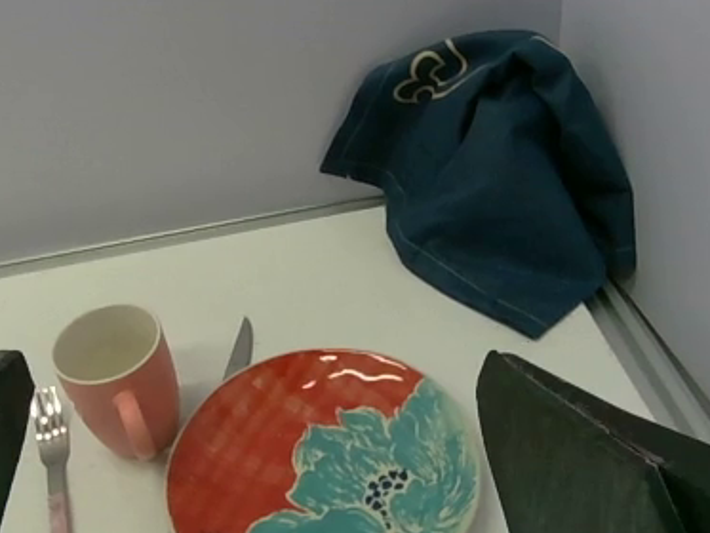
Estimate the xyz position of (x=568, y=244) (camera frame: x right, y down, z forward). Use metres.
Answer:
(0.177, -0.019, 0.664)

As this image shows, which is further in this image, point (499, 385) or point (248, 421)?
point (248, 421)

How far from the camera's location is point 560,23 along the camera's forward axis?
2.412 feet

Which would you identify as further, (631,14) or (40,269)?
(40,269)

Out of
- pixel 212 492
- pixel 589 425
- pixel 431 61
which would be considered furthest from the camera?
pixel 431 61

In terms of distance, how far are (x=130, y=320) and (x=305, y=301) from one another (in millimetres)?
184

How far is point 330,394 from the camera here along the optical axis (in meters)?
0.576

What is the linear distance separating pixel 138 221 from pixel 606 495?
74.7 cm

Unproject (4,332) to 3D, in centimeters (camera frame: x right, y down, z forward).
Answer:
(-33.7, 6.4, 68.4)

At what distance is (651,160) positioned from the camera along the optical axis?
2.056 ft

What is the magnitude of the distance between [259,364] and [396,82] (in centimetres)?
30.6

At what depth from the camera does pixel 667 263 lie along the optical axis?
0.637 meters

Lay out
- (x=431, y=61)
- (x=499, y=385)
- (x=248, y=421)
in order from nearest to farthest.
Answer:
(x=499, y=385)
(x=248, y=421)
(x=431, y=61)

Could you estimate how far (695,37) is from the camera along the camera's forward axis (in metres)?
0.530

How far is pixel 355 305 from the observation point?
2.211 ft

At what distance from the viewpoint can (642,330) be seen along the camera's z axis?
0.627 metres

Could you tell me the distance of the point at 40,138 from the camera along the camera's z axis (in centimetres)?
70.5

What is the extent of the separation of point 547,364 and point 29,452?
16.31 inches

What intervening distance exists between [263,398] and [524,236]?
0.266m

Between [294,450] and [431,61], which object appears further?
[431,61]

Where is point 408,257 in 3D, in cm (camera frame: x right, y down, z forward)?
(4.7, -0.8, 70.4)

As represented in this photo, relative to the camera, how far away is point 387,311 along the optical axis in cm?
66.4

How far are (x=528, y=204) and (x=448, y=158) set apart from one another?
0.301 ft
